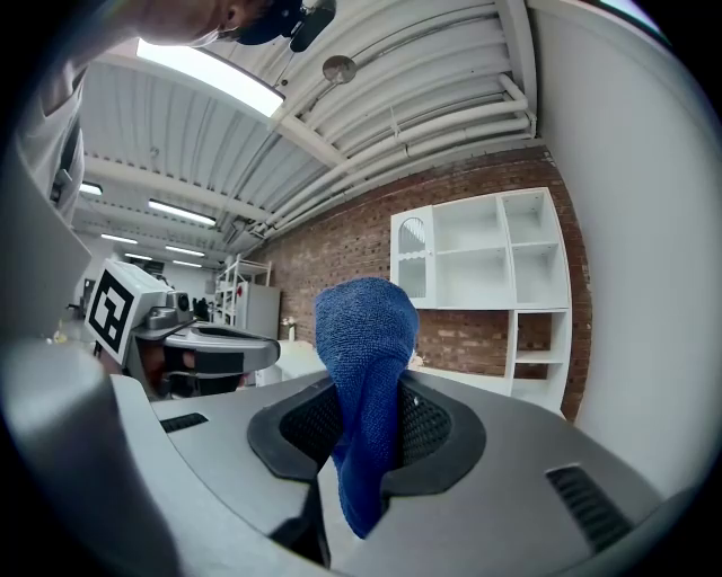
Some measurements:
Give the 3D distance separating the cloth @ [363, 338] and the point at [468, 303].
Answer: 43.3 inches
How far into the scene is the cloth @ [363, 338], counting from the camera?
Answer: 3.6 inches
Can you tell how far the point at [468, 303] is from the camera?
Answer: 39.0 inches
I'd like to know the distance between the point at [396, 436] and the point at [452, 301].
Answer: 44.1 inches
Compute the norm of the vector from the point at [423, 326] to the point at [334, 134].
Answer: 75.9 inches
